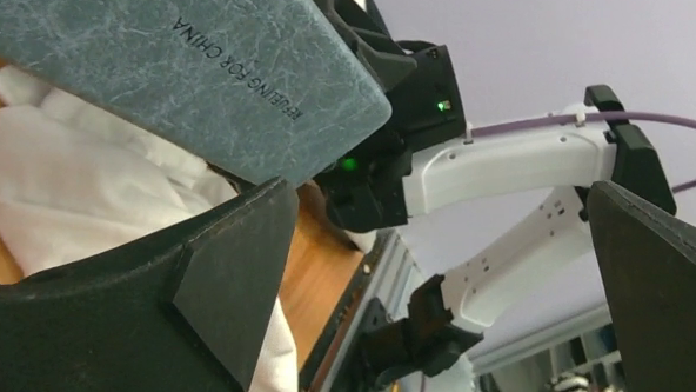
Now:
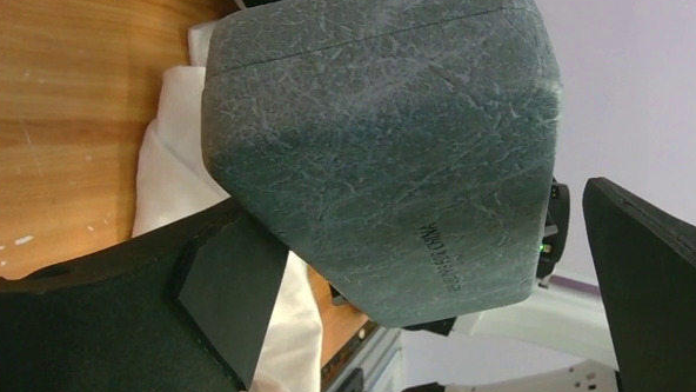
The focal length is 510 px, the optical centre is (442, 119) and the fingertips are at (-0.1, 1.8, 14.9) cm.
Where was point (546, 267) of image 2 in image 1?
[457, 124]
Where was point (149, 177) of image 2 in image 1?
[13, 234]
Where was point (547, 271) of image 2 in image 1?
[461, 127]
